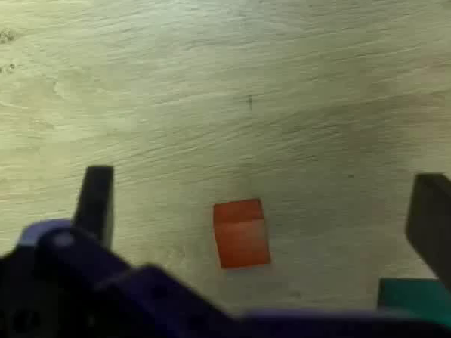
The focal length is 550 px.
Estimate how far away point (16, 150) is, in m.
0.47
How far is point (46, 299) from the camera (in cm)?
11.5
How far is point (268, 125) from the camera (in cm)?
43.4
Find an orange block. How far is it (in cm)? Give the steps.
Location: (242, 245)
Edges: (236, 202), (245, 266)
Size in the image = sqrt((245 - 236)^2 + (266 - 202)^2) = 65 px
Actual size ≈ 5.1 cm
Distance = focal length * actual size / size in the image = 550 * 5.1 / 65 = 43.2 cm
